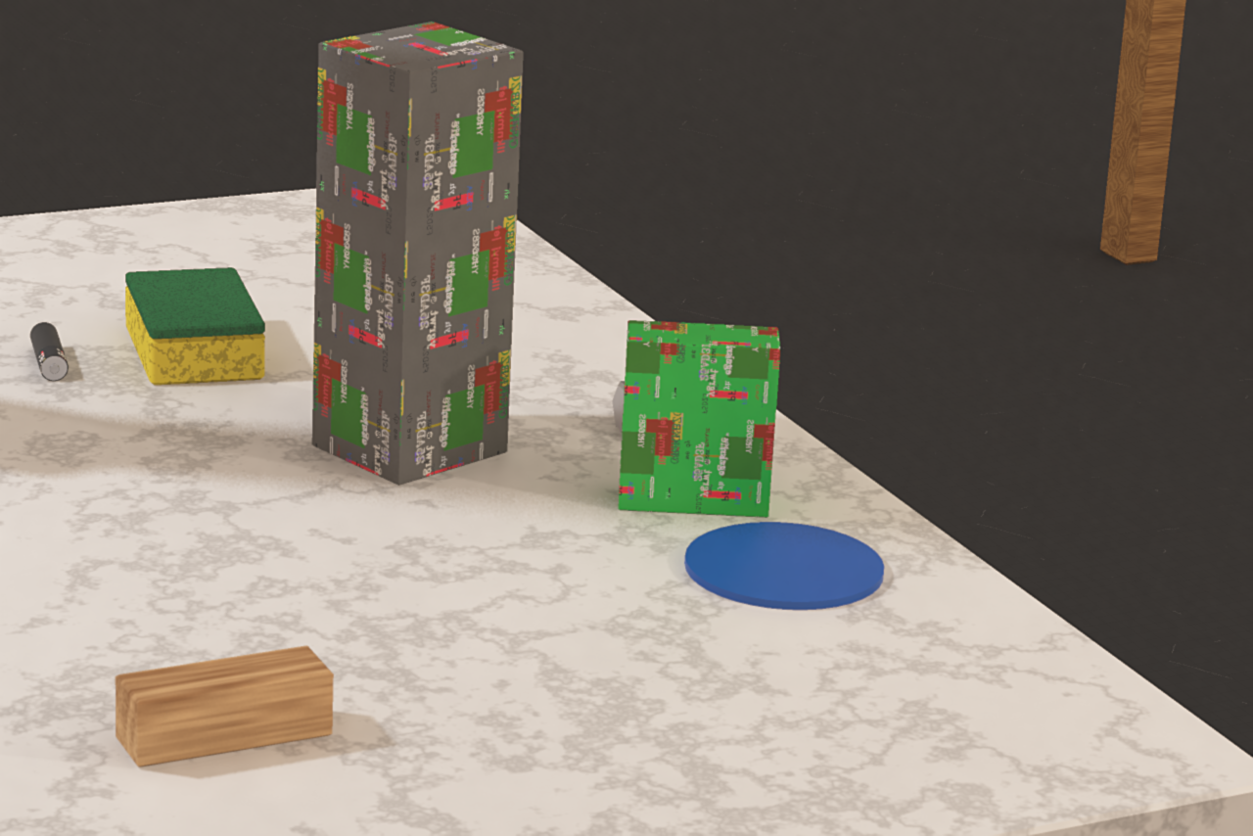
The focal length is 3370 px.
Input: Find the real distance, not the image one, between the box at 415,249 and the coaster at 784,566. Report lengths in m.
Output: My estimate is 0.23 meters.
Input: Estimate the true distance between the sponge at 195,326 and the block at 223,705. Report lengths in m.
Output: Estimated: 0.41 meters.
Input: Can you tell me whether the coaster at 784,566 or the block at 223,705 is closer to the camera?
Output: That would be the block.
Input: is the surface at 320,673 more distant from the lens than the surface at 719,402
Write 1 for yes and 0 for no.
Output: 0
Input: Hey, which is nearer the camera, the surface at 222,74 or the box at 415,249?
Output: It's the box at 415,249.
